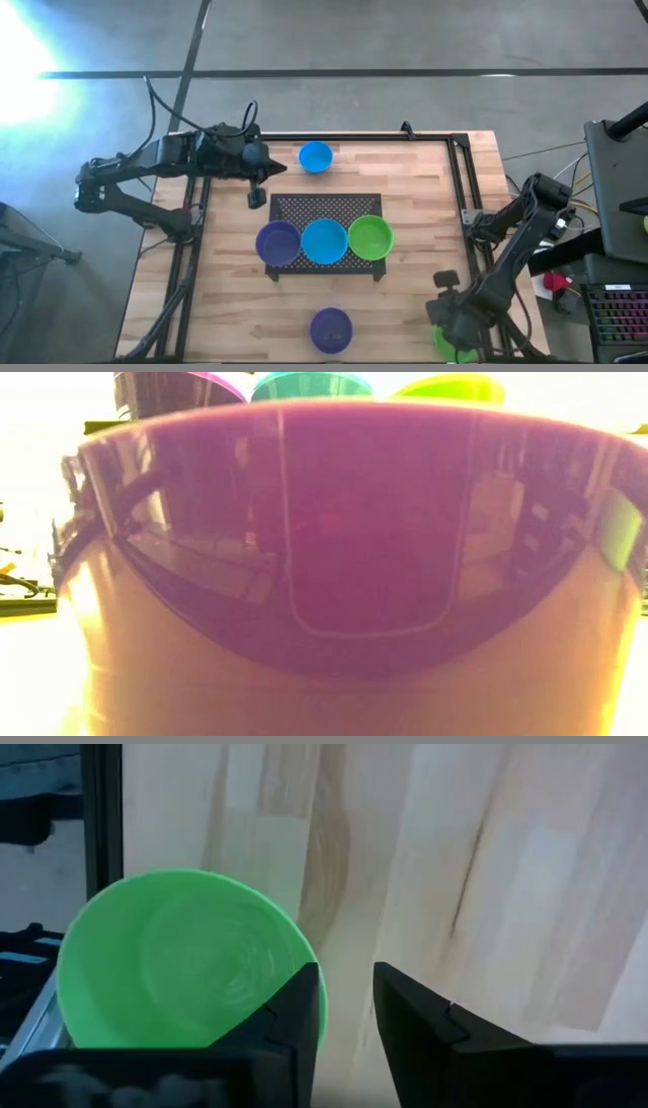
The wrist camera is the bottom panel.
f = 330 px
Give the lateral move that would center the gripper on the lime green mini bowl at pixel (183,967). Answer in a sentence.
The sideways correction needed to align the end effector with the lime green mini bowl at pixel (183,967) is 0.088 metres to the left.
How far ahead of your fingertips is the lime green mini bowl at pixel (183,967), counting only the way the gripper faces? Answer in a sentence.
The forward offset of the lime green mini bowl at pixel (183,967) from the gripper's fingertips along the gripper's pointing direction is 0.066 metres.
